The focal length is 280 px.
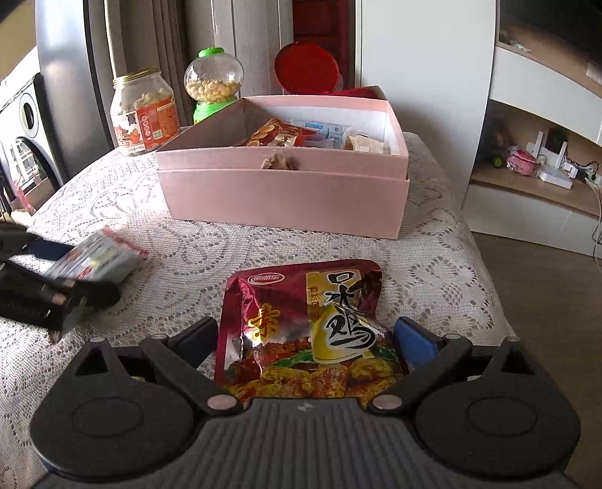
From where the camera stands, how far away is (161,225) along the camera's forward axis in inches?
9.10

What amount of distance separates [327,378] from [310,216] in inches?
4.96

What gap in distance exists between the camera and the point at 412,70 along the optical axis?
2.260ft

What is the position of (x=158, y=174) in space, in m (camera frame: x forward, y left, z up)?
(0.206, 0.121, 0.066)

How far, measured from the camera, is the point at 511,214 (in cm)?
91.9

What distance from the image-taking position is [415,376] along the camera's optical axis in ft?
0.215

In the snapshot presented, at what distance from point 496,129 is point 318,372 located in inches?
49.24

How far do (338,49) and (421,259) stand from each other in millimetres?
1094

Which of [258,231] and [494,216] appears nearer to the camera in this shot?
[258,231]

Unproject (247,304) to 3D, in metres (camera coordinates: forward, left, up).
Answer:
(0.140, 0.029, -0.026)

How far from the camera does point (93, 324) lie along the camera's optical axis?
152 mm

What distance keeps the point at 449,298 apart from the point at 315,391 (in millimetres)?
107

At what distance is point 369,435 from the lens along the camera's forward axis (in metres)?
0.046

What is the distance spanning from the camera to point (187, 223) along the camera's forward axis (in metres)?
0.231

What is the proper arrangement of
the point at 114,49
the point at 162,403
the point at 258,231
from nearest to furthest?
the point at 162,403, the point at 258,231, the point at 114,49

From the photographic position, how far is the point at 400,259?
0.619ft

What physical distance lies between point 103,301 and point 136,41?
70.9 cm

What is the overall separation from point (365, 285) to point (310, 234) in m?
0.077

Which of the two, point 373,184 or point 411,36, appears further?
point 411,36

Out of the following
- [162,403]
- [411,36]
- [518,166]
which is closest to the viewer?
[162,403]

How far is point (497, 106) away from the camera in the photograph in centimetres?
88.6

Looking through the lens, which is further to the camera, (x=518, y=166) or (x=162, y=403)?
(x=518, y=166)

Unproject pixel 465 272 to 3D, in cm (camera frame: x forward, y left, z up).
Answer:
(17.5, -11.4, -1.4)
